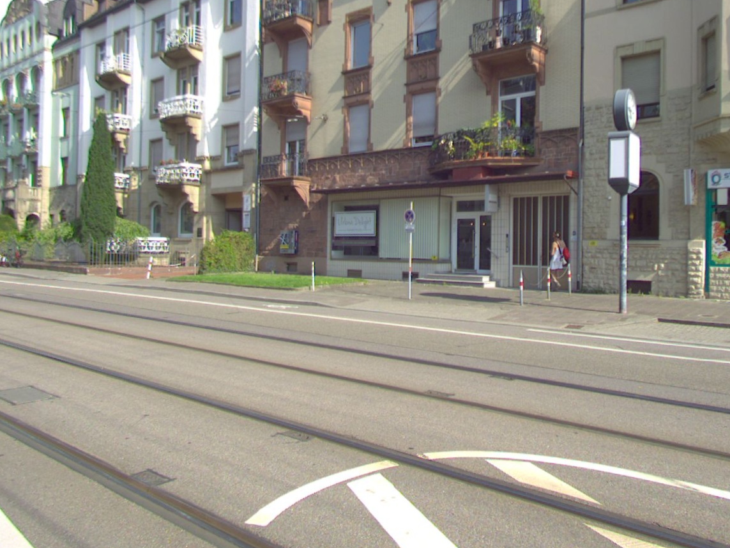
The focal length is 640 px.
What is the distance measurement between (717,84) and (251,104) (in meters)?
21.0

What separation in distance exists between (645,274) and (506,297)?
4078 mm

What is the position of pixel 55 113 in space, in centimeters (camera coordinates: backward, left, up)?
(-4685, 2240, 1133)

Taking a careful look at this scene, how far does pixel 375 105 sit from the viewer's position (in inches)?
1001

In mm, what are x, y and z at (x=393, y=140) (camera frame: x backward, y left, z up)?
(-24794, -1155, 5098)

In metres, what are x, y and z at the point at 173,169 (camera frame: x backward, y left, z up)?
(-33.24, 9.86, 5.27)

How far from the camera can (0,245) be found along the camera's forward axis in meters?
41.0

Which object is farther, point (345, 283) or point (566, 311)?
point (345, 283)

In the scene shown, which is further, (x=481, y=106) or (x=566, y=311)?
(x=481, y=106)

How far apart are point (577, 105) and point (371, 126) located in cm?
886

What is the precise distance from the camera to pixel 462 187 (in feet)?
73.3

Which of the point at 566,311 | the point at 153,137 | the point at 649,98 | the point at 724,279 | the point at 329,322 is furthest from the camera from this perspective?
the point at 153,137

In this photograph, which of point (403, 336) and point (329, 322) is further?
point (329, 322)

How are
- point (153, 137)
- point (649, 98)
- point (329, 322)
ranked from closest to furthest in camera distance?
1. point (329, 322)
2. point (649, 98)
3. point (153, 137)

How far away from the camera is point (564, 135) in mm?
19866

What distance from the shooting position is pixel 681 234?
57.6 feet

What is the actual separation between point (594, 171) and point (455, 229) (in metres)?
5.91

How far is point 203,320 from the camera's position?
43.6ft

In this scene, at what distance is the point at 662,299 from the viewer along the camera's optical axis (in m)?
17.5

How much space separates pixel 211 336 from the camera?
10.4 meters

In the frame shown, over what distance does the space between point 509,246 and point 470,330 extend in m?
9.57

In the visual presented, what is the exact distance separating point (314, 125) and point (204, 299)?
36.5ft

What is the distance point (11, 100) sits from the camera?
5174 cm
